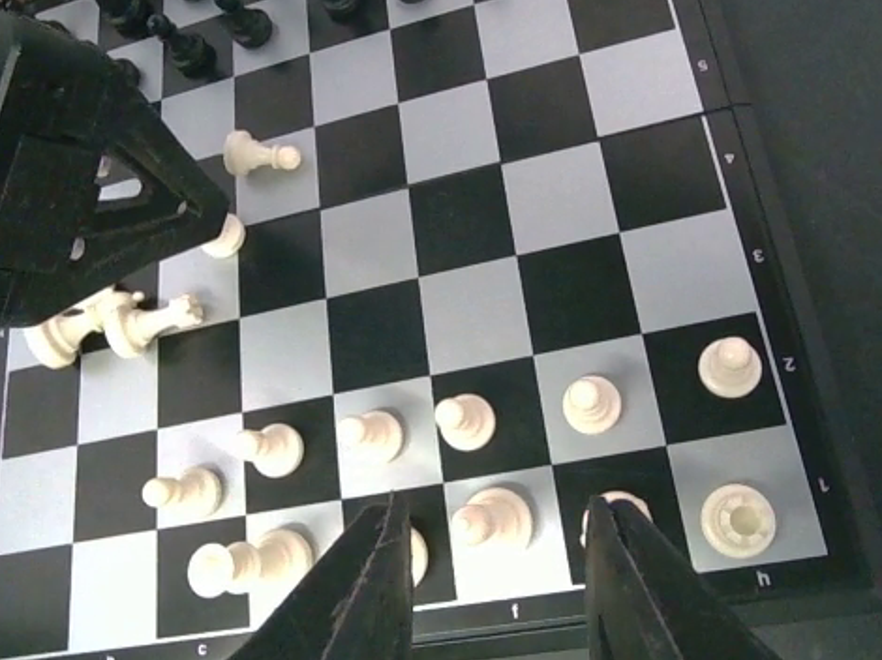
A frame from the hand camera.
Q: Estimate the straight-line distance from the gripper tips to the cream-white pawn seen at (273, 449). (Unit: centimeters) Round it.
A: It measures 14 cm.
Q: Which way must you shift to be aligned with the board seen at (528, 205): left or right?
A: Right, I think.
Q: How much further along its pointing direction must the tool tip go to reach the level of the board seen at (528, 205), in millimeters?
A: 145 mm from the fingertips.
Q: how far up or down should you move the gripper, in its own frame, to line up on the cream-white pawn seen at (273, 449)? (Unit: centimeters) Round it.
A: Go 7 cm down.
